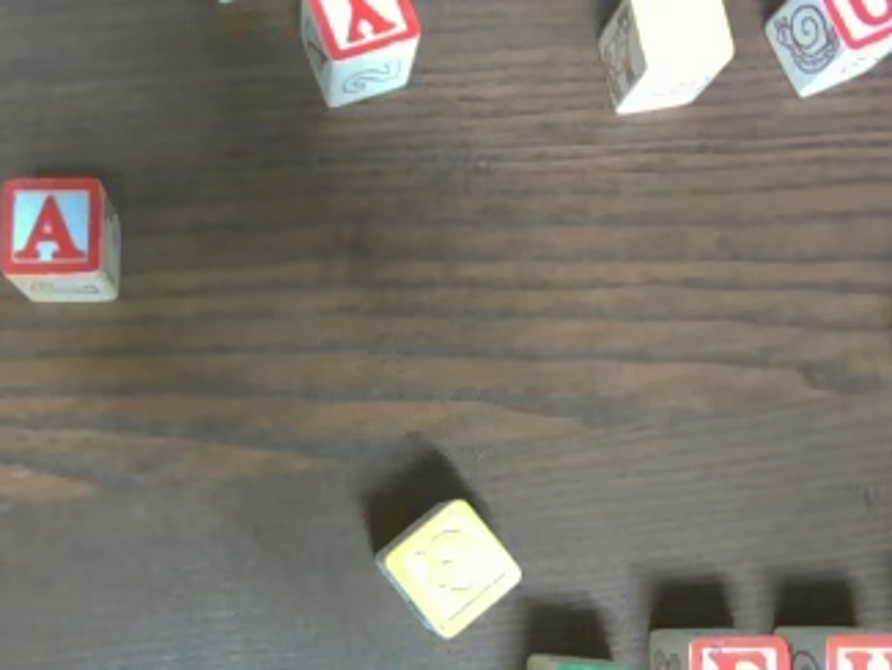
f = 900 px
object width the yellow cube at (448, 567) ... 0.03 m
